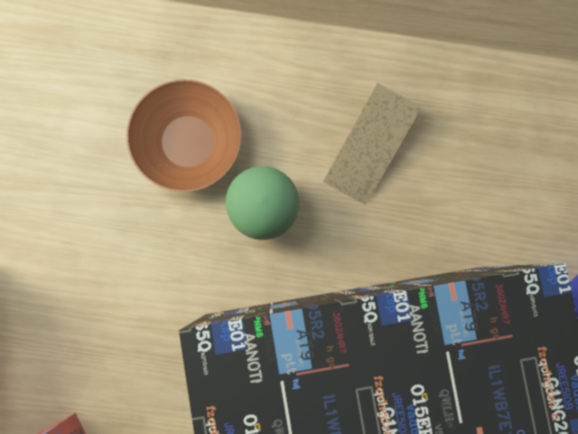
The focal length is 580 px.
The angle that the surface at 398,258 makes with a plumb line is 90°.
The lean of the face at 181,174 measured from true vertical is 50°.
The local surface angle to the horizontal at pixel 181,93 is 46°.
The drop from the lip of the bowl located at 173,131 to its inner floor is 22 millimeters.
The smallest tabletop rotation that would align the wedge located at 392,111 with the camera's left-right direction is 61°.
